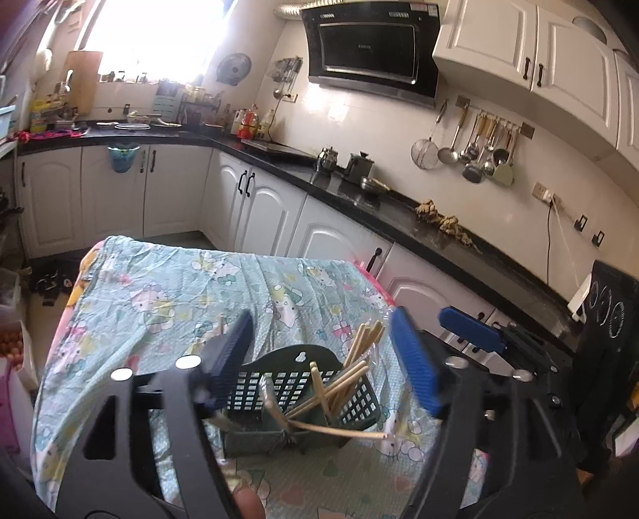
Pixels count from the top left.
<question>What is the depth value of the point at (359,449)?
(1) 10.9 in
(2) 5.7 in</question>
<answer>(1) 10.9 in</answer>
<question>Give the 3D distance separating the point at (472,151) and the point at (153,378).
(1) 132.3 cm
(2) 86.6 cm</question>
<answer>(1) 132.3 cm</answer>
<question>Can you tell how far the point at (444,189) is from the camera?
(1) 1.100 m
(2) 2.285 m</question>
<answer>(1) 1.100 m</answer>
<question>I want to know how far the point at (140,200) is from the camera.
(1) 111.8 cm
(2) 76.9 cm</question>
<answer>(1) 111.8 cm</answer>
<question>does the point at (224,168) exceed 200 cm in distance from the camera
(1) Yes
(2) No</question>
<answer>(2) No</answer>
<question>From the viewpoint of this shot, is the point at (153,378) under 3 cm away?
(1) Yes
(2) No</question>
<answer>(2) No</answer>
